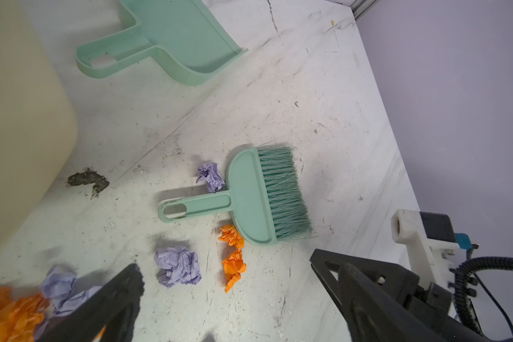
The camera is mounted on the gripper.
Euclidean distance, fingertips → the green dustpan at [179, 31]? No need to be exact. 0.29 metres.
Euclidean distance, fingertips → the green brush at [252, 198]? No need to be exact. 0.17 metres.
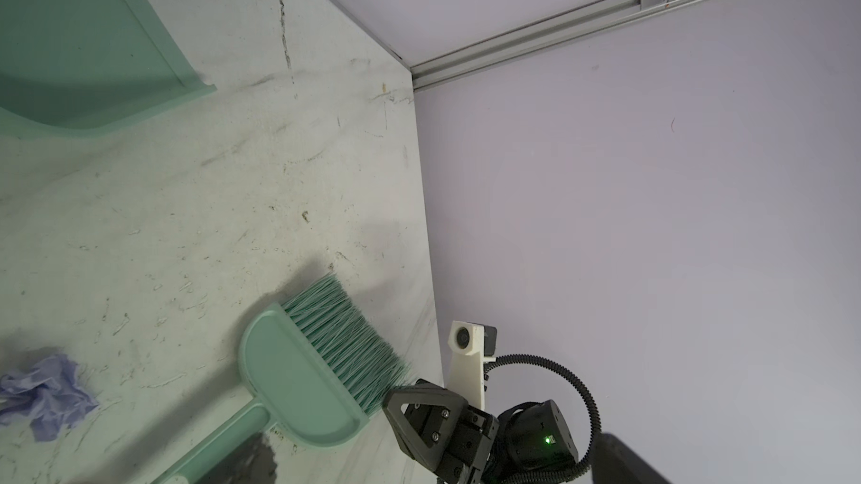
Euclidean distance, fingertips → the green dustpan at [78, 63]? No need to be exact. 0.25 metres.
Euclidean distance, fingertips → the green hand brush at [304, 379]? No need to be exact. 0.21 metres.
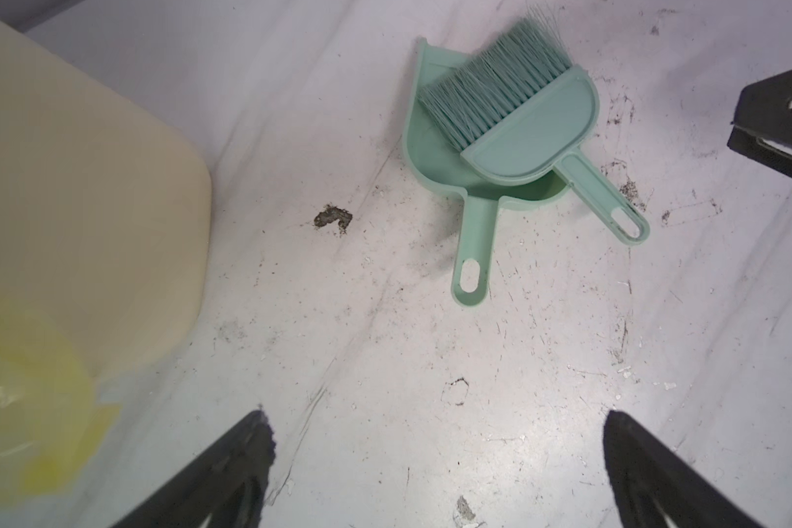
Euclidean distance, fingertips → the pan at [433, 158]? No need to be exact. 0.22 metres.
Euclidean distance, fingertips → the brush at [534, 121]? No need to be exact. 0.24 metres.
